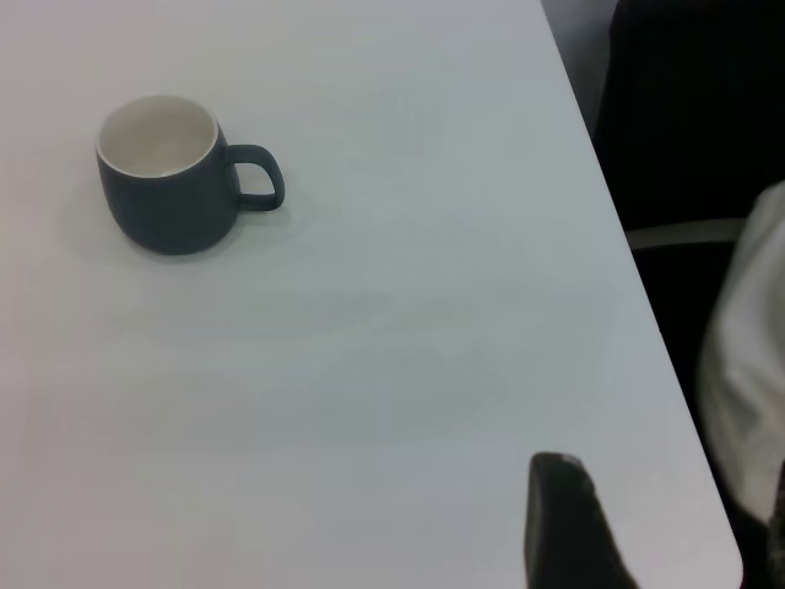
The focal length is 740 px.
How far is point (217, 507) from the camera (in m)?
0.470
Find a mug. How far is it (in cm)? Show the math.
Pixel: (176, 199)
Edges: (142, 98), (222, 237)
Apparent size = sqrt((222 - 142)^2 + (237 - 98)^2) = 160 px
True size ≈ 11.5 cm
Distance = focal length * true size / apparent size = 740 * 11.5 / 160 = 53.2 cm
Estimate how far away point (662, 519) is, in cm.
48.2
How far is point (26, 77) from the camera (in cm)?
65.7
